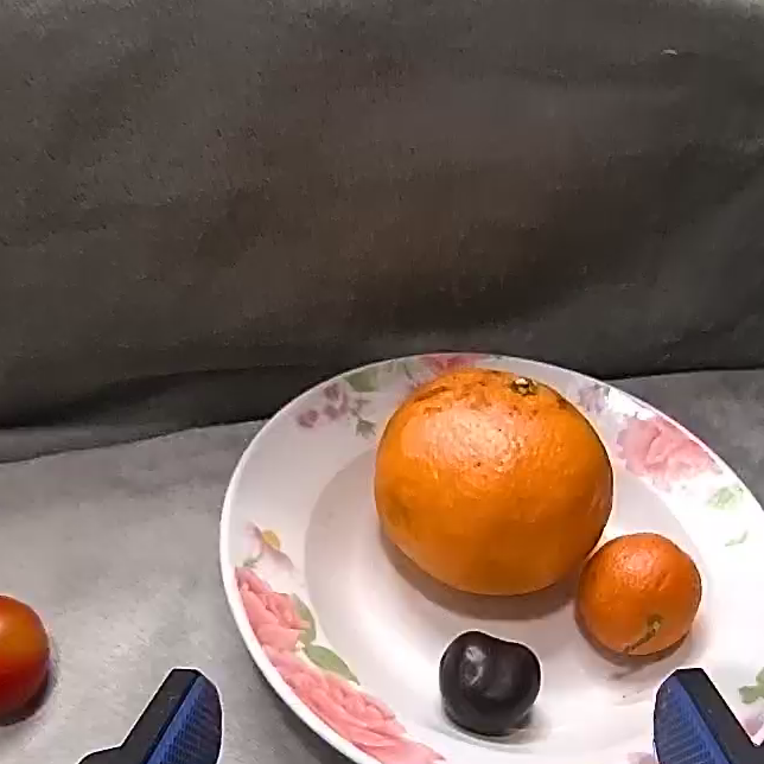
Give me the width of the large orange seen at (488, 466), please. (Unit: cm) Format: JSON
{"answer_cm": 6.7}
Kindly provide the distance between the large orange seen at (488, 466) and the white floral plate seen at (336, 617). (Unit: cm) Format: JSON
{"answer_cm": 6.0}
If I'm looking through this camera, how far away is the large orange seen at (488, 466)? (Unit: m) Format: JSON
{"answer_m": 0.194}
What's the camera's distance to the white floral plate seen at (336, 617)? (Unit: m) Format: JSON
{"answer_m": 0.203}
